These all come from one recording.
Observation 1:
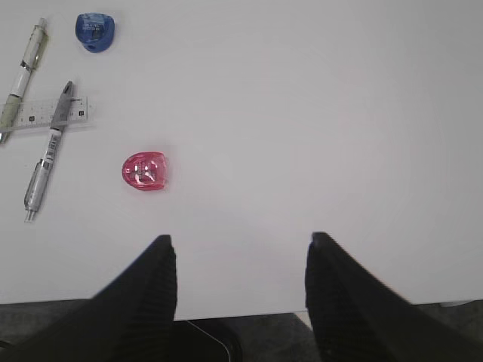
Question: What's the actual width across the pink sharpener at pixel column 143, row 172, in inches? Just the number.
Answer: 1.6

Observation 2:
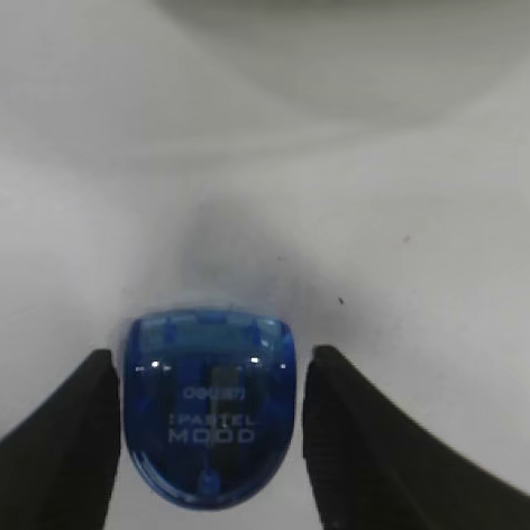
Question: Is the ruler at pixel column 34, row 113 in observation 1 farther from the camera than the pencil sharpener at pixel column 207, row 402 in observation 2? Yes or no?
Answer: Yes

